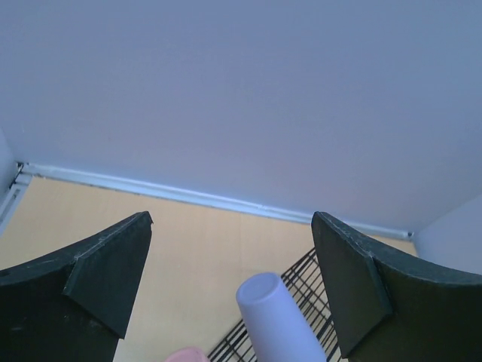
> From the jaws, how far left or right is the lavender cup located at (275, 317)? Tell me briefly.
It's 1.7 inches to the right.
